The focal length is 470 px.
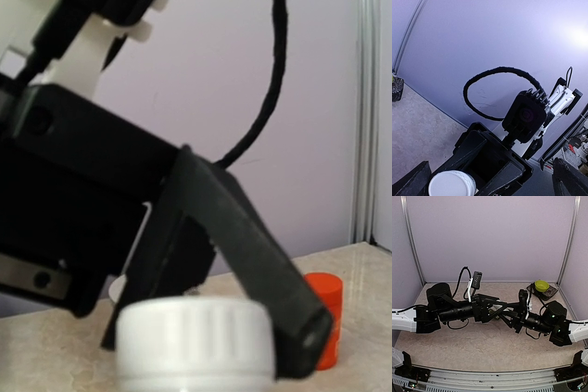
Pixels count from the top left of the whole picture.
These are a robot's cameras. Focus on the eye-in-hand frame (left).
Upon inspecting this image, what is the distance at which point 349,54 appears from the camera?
0.841 meters

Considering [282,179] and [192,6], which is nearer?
[192,6]

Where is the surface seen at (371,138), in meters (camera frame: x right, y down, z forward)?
(0.338, -0.111, 0.878)

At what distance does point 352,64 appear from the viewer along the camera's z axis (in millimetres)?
849

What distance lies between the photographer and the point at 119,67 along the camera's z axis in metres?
0.688

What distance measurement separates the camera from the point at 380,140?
0.872 meters

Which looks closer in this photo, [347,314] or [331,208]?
[347,314]

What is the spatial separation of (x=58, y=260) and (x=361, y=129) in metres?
0.826

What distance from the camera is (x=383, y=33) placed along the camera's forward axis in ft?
2.668

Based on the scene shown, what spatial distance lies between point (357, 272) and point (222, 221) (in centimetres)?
71.4

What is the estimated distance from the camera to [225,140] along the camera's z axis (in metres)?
0.787

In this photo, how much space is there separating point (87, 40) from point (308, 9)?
73.1 centimetres

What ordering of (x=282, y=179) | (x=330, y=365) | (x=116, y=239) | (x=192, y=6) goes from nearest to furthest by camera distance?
(x=116, y=239) < (x=330, y=365) < (x=192, y=6) < (x=282, y=179)

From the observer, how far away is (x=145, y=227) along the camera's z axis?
0.151m

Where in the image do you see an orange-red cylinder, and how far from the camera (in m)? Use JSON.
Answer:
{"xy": [326, 289], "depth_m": 0.510}

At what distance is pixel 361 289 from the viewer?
0.716 meters

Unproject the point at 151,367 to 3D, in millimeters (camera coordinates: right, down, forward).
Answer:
(-7, 27, 73)

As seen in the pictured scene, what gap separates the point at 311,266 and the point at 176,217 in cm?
71.0
